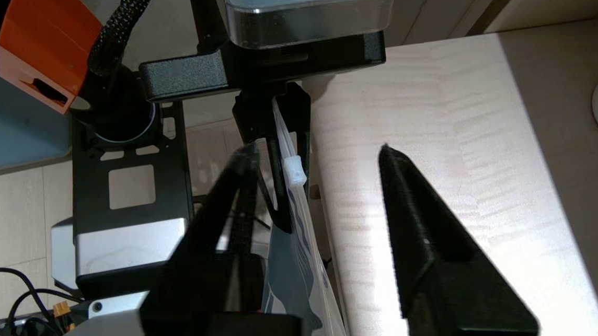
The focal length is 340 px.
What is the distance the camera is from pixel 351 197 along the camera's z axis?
0.318 meters

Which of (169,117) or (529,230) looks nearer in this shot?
(529,230)

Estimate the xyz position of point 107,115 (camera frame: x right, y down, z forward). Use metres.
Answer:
(-0.223, -0.061, 0.385)

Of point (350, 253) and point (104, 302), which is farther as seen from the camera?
point (104, 302)

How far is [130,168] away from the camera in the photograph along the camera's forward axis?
1.519 feet

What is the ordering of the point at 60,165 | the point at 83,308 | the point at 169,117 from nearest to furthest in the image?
the point at 83,308 → the point at 169,117 → the point at 60,165

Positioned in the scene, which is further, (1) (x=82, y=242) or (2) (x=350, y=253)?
(1) (x=82, y=242)

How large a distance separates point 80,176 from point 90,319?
18.3 centimetres

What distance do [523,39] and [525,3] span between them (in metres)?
0.046

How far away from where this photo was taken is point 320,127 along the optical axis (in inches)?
13.33

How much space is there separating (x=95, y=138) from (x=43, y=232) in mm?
844

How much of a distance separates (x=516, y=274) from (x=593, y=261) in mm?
71

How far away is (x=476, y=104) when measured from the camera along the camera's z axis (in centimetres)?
34.2

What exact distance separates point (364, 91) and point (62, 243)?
31.83 inches

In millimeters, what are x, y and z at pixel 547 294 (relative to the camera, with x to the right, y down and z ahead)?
(214, 110, 295)

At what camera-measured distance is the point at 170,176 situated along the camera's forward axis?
0.458 meters

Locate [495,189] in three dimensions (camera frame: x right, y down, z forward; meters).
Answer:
(0.183, 0.020, 0.319)

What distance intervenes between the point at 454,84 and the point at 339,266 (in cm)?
21.7

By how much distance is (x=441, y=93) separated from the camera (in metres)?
0.344

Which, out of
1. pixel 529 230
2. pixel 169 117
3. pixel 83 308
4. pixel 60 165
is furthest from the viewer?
pixel 60 165

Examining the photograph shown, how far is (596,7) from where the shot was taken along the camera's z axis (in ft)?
1.157

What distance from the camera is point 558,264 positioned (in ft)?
0.992

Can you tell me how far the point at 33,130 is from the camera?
3.052 ft
